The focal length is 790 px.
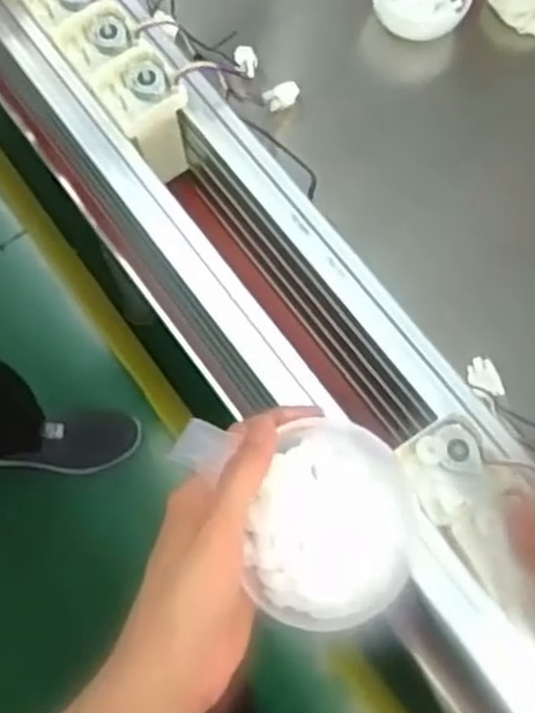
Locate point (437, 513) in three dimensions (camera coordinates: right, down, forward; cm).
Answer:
(10.0, 8.8, 47.7)

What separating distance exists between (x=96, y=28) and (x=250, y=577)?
39.7cm

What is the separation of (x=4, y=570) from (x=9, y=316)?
1.428ft

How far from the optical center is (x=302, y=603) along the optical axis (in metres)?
0.407

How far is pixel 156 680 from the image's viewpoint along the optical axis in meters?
0.354

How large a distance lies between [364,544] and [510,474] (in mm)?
119

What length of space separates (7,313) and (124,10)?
1001 millimetres

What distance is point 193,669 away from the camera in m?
0.364

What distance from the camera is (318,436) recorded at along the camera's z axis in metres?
0.437

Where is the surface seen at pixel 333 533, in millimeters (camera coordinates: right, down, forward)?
(35, 88, 426)

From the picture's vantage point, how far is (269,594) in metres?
0.409

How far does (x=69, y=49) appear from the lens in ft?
1.816

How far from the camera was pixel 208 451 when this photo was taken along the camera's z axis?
1.328 feet

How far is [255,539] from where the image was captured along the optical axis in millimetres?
420

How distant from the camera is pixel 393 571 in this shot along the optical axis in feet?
1.344

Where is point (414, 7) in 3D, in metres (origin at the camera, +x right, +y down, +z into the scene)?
(0.143, -0.340, 0.718)

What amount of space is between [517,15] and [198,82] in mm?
368
